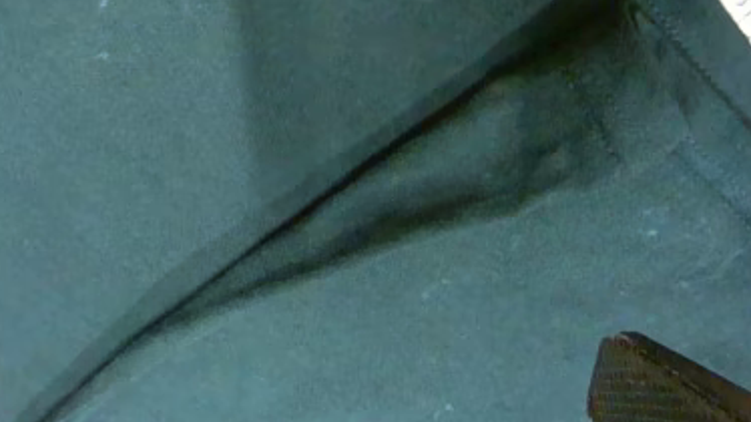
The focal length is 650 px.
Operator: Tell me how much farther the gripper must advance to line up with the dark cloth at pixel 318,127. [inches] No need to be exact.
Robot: 4 in
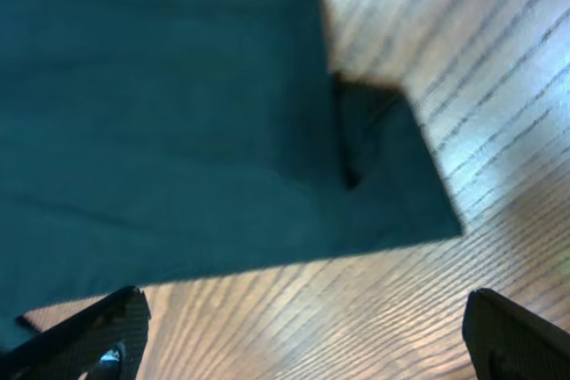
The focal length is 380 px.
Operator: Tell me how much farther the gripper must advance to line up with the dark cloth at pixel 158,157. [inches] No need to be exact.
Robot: 4 in
